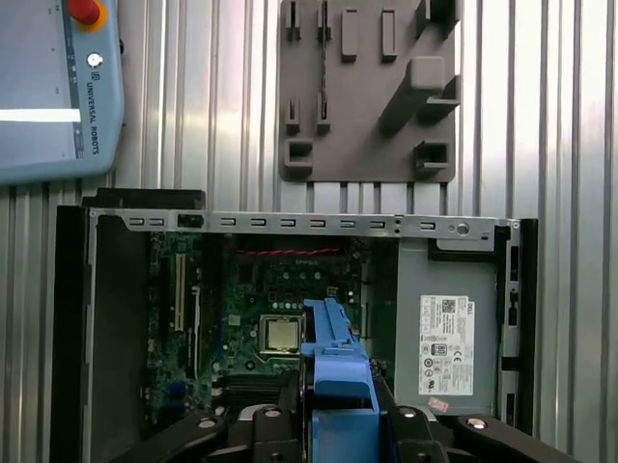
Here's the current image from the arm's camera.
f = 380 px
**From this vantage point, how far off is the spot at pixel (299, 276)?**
17.2 in

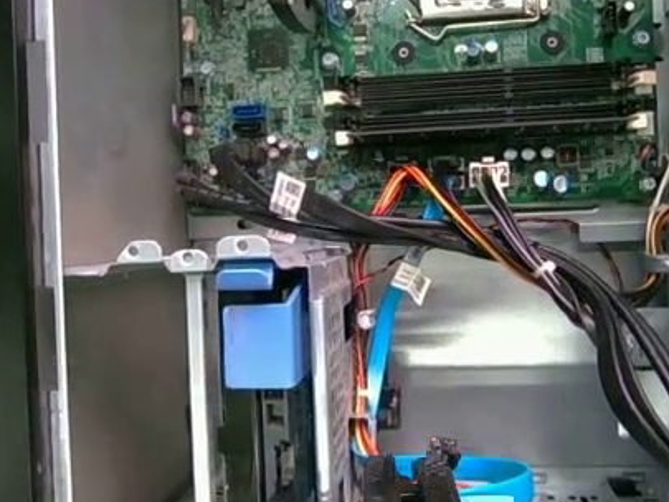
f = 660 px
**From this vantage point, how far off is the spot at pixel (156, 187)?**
12.9 in

